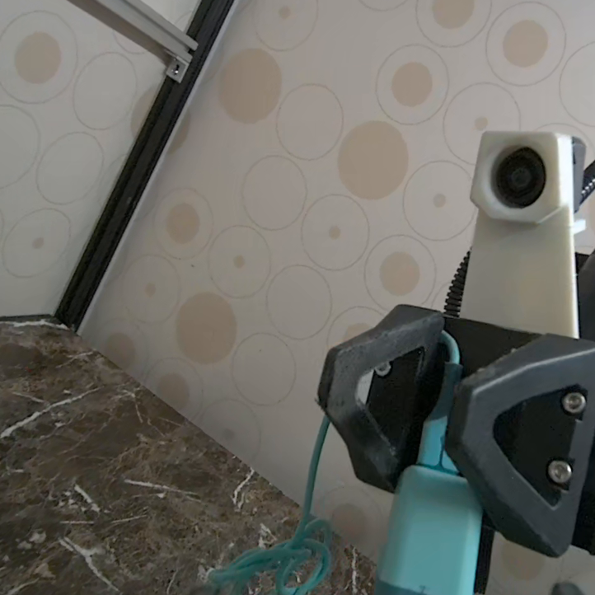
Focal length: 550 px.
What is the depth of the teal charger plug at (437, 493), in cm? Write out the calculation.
Physical size ≈ 2.4 cm
Edges: (397, 487), (478, 501)
Size in pixels = √((478 - 397)² + (501 - 487)²) = 82 px
Depth = focal length · physical size / size in pixels = 550 · 2.4 / 82 = 16.1 cm
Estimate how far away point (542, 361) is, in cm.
16.9
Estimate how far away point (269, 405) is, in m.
0.839
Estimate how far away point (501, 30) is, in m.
0.752
